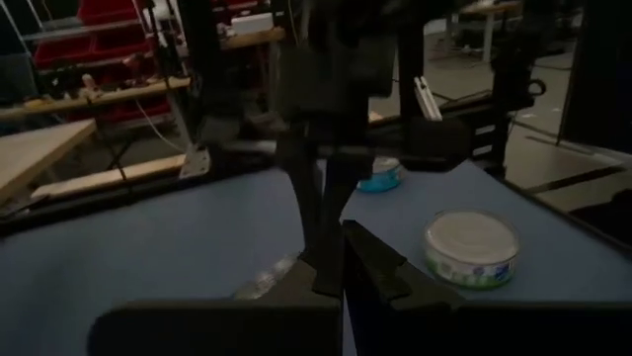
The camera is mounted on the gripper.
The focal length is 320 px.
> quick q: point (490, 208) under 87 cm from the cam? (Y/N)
Y.
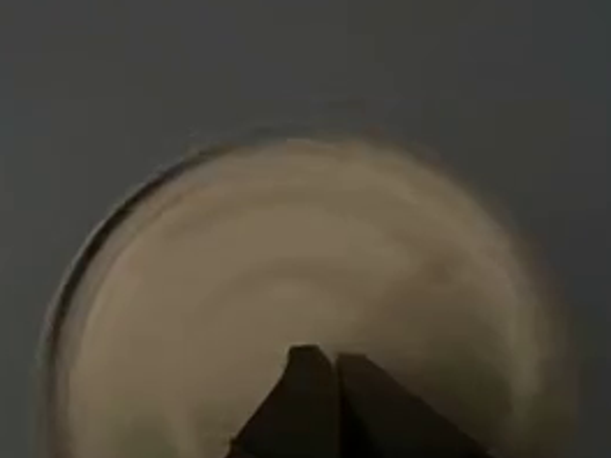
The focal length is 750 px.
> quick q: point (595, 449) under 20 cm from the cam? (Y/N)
Y.
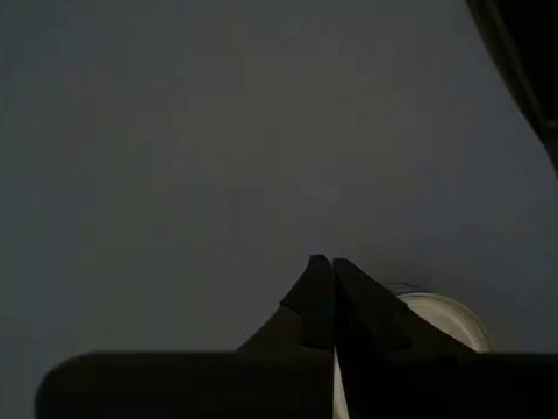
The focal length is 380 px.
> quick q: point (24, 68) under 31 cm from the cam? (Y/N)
Y.
